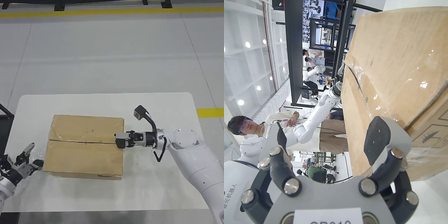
[request] In three-dimensional space, how far apart are the point at (322, 141) and the umbrella seen at (432, 136)? Measure in m. Leave out the unit.
[reply] 0.927
[request] How far back from the lens is the point at (433, 184)? Measure in m. Leave out the unit.
[reply] 0.188
[request] Depth to the point at (425, 77), please. Measure in m. Leave out the unit.
[reply] 0.066
[request] Estimate the extra distance from the camera to the point at (378, 67) compared with the umbrella seen at (432, 136). Measure in m. Leave out the unit.
[reply] 0.050
[request] In this photo, does the point at (369, 51) lie less than 0.08 meters from the point the shot was taken from? (Y/N)
[reply] N
[request] What's the depth to the point at (332, 13)? Measure in m. Leave out the unit.
[reply] 2.620
